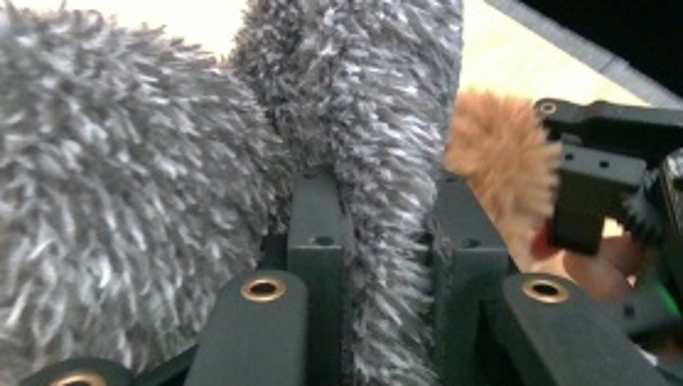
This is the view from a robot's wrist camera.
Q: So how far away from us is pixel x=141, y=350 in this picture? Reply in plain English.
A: Around 9.2 cm.
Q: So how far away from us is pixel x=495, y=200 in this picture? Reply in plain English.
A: Around 14.4 cm.
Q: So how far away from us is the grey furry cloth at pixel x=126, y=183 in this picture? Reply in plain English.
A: Around 9.6 cm.
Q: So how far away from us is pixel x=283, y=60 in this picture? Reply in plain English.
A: Around 11.7 cm.
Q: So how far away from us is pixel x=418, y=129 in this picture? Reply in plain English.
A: Around 9.9 cm.
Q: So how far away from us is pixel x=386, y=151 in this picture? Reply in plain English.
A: Around 9.6 cm.
